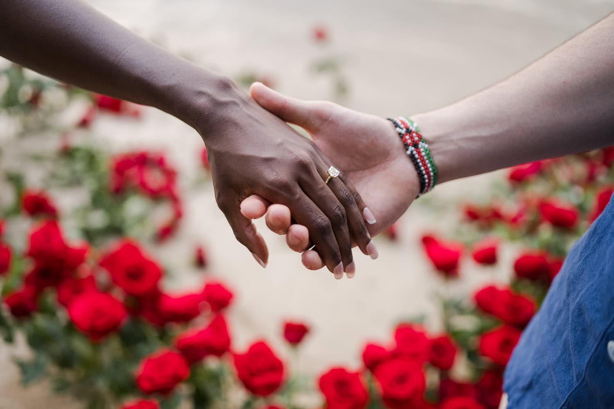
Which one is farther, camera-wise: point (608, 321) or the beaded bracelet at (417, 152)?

The beaded bracelet at (417, 152).

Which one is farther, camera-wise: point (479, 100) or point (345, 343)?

Point (345, 343).

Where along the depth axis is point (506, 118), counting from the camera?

560 mm.

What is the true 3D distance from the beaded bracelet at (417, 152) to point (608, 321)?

235 mm.

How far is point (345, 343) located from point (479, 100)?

370 mm.

